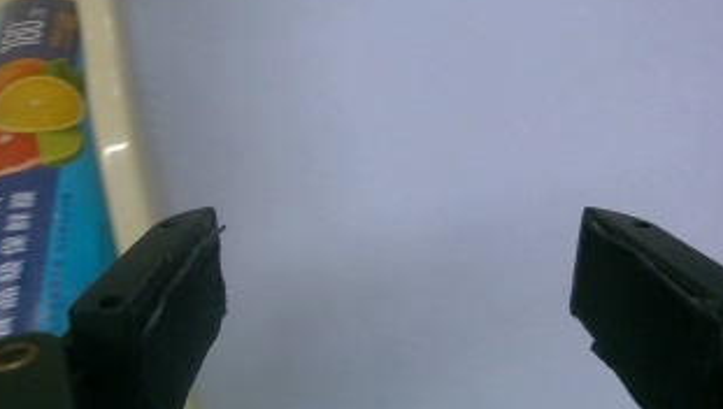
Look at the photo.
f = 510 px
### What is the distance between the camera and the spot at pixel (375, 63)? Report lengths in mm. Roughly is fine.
314 mm.

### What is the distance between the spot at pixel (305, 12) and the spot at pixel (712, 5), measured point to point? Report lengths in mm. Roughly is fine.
301 mm.

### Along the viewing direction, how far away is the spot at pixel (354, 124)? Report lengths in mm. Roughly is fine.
312 mm.

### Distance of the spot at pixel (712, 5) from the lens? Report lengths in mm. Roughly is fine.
375 mm.

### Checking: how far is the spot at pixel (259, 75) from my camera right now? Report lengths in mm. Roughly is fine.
297 mm.

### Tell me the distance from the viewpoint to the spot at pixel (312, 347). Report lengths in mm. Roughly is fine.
308 mm.

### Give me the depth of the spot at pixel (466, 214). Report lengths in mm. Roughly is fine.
331 mm.

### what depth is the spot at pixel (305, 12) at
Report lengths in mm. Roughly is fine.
303 mm.

